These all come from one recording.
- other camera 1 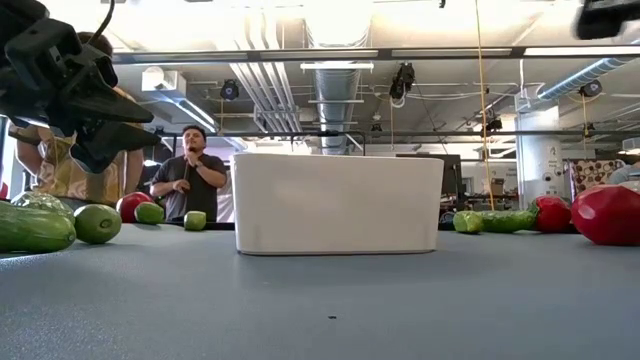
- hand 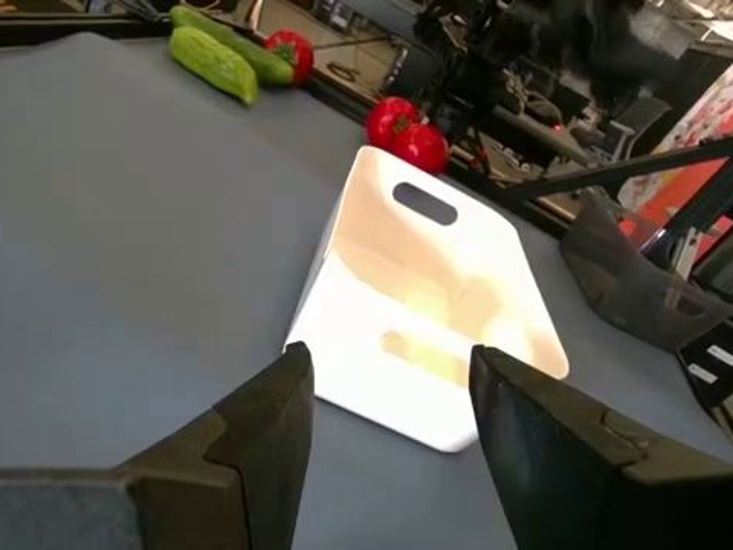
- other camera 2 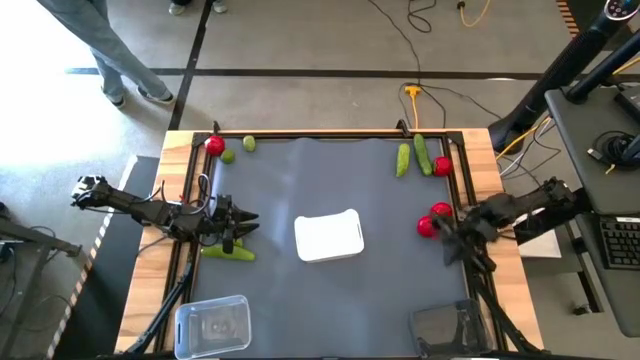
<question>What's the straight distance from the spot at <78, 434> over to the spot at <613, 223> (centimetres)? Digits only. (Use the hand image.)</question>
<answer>58.5</answer>
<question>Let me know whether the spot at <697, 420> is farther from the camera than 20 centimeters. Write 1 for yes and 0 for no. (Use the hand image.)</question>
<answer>1</answer>
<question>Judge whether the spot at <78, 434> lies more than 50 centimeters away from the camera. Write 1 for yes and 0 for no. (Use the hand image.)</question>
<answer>0</answer>
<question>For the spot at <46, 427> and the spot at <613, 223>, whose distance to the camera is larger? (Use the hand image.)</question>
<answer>spot at <613, 223></answer>
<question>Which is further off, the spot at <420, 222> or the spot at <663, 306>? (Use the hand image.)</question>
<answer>spot at <663, 306></answer>
